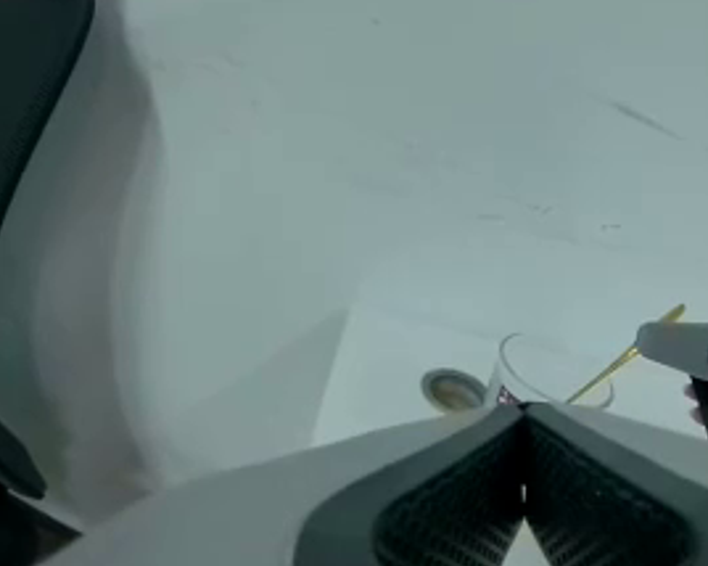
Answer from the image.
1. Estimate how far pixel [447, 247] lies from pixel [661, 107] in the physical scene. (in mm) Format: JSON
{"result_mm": 298}
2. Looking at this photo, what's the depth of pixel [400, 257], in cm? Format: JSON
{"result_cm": 44.1}
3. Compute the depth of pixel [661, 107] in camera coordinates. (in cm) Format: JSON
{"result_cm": 32.0}
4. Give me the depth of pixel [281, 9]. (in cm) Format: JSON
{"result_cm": 36.6}
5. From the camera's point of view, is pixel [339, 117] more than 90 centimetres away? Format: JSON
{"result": false}
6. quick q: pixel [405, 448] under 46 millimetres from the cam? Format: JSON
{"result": false}
